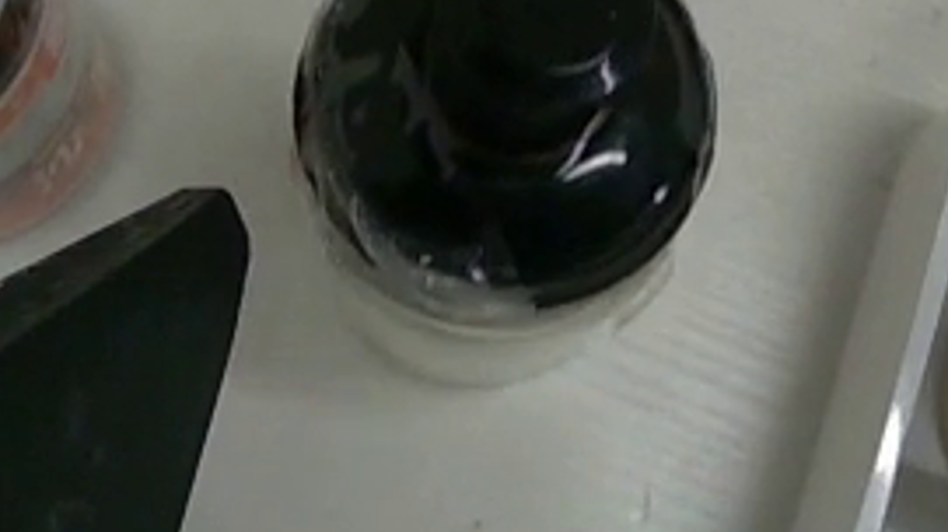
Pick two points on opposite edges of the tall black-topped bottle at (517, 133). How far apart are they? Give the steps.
Actual span ≈ 5.6 cm
Endpoints: (313, 202), (708, 70)
Span in pixels = √((708 - 313)² + (202 - 70)²) = 416 px
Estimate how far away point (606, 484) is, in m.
0.277
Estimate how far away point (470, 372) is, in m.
0.261
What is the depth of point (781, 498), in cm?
28.1
